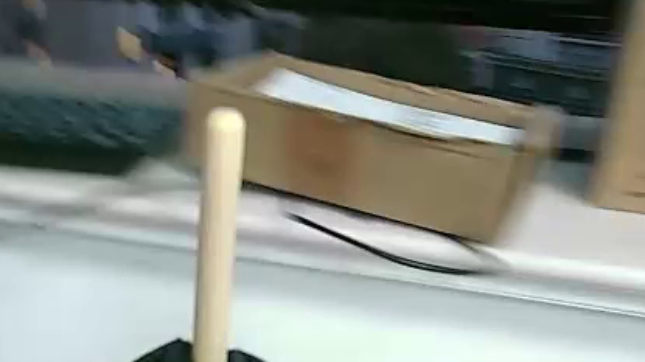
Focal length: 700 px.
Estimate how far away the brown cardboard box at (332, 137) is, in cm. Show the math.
Actual size ≈ 17.9 cm
Opposite edges: (189, 108), (529, 178)
Size in pixels = √((529 - 189)² + (178 - 108)²) = 347 px
Distance = focal length × actual size / size in pixels = 700 × 17.9 / 347 = 36.1 cm
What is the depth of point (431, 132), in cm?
33.5
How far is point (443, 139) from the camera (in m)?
0.33
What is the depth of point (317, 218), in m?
0.37
